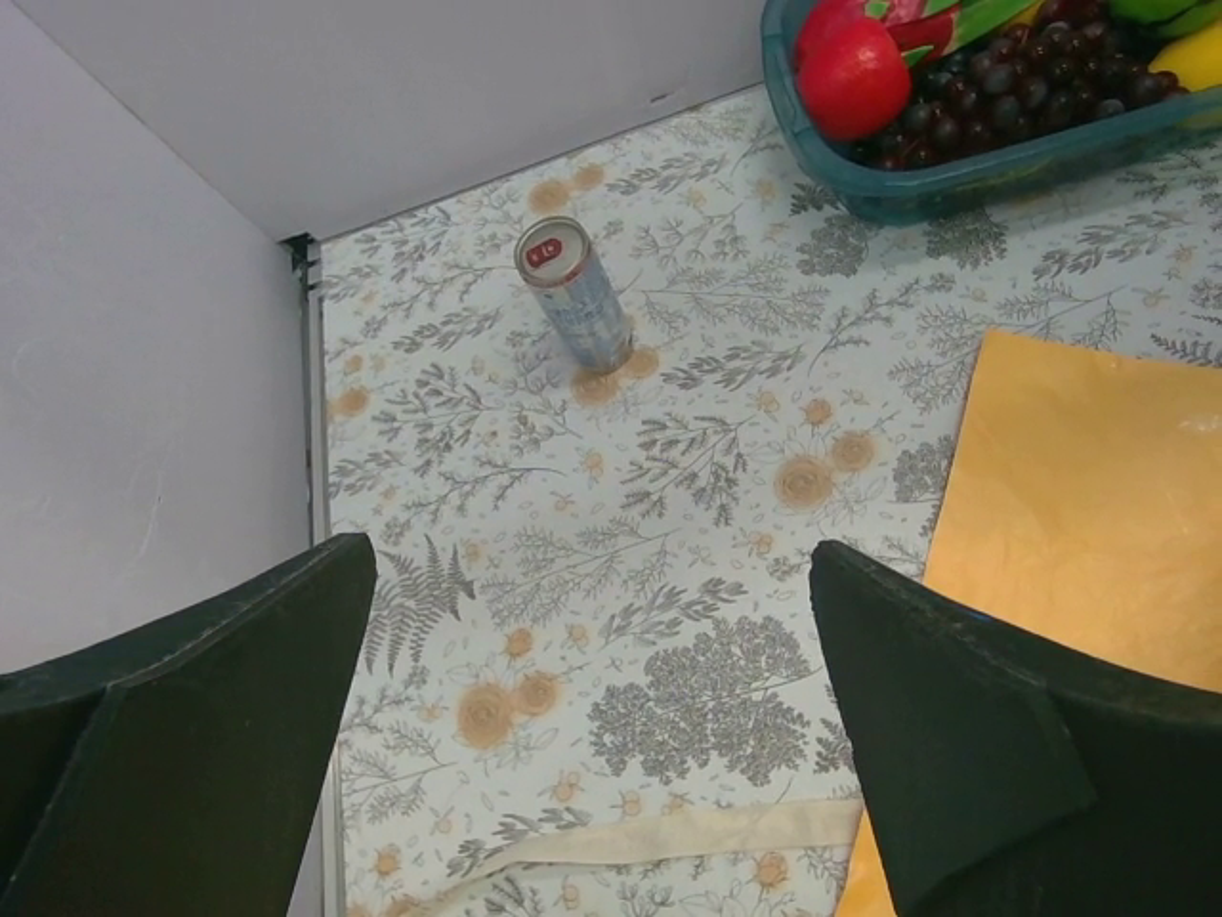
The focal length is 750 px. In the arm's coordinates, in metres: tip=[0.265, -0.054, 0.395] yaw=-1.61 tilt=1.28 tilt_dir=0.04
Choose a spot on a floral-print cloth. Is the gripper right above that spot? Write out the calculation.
Floral-print cloth: at (592, 644)
Where the gripper would land: (734, 712)
Error right in the image ~ -0.097 m
Error up in the image ~ 0.047 m
Image right, in the arm's axes = (cos(yaw), sin(yaw)) = (cos(-1.61), sin(-1.61)) = (-0.039, -0.999)
Image up, in the arm's axes = (-sin(yaw), cos(yaw)) = (0.999, -0.039)
Move = error right * image right + error up * image up = -0.097 * (-0.039, -0.999) + 0.047 * (0.999, -0.039) = (0.051, 0.095) m
New position = tip + move = (0.265, -0.054) + (0.051, 0.095) = (0.316, 0.041) m
Distance to move = sqrt(0.051**2 + 0.095**2) = 0.108 m
Lined up (within 0.02 m)? 0.108 >= 0.02, so no
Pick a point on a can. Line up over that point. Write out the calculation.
Can: at (558, 262)
Where the gripper would land: (734, 712)
Error right in the image ~ -0.087 m
Error up in the image ~ 0.270 m
Image right, in the arm's axes = (cos(yaw), sin(yaw)) = (cos(-1.61), sin(-1.61)) = (-0.039, -0.999)
Image up, in the arm's axes = (-sin(yaw), cos(yaw)) = (0.999, -0.039)
Move = error right * image right + error up * image up = -0.087 * (-0.039, -0.999) + 0.270 * (0.999, -0.039) = (0.273, 0.076) m
New position = tip + move = (0.265, -0.054) + (0.273, 0.076) = (0.538, 0.022) m
Distance to move = sqrt(0.273**2 + 0.076**2) = 0.283 m
Lined up already (within 0.02 m)? 0.283 >= 0.02, so no
